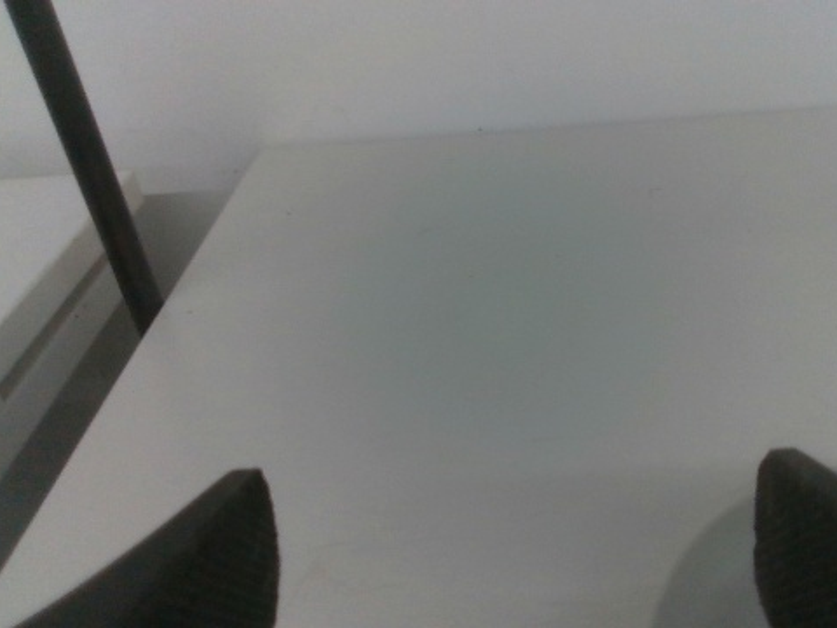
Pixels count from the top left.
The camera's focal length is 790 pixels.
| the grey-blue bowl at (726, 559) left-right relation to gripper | right |
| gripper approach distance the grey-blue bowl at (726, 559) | 116 mm |
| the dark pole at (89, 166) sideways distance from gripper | 212 mm to the left |
